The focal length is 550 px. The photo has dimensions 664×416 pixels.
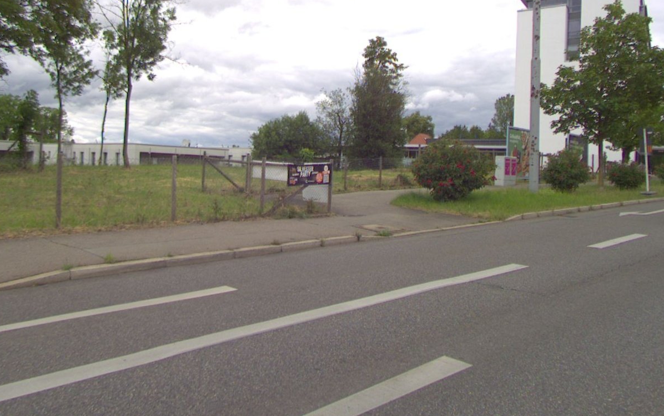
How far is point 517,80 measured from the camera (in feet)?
248

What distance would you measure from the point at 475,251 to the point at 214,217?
5.10 m

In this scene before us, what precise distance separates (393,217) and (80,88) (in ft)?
97.6

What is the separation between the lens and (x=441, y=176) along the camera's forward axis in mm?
17329

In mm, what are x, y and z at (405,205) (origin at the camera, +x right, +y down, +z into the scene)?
(2153, -101, 16918)

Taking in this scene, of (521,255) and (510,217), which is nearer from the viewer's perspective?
(521,255)

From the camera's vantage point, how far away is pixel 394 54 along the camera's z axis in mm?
63108

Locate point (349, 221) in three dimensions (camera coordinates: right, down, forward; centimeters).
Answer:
(37, 28, 1257)

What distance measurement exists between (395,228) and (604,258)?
3877 millimetres

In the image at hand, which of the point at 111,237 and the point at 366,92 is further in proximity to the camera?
the point at 366,92

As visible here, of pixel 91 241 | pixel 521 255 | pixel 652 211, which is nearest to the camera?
pixel 91 241

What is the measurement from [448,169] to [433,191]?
2.82 feet

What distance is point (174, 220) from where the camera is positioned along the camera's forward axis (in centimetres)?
1051

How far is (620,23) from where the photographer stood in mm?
25504

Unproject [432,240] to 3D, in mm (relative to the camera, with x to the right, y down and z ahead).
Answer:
(1849, 570, 10778)

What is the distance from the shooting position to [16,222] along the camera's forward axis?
8810 millimetres

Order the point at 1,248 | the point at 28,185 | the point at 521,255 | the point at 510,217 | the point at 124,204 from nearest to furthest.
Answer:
the point at 1,248 < the point at 521,255 < the point at 124,204 < the point at 510,217 < the point at 28,185

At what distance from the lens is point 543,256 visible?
937cm

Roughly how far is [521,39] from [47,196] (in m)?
72.7

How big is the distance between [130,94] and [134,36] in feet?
10.7

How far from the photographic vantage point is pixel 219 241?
29.5ft

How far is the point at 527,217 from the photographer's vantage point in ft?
51.4

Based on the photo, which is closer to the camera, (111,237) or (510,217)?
(111,237)
